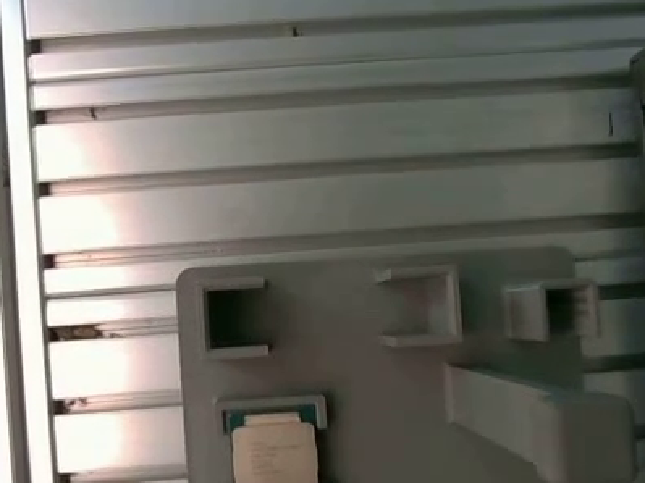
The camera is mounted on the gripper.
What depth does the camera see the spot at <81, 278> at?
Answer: 33.7 cm
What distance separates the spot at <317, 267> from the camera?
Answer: 34.3 cm
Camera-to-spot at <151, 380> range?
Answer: 33.5 cm
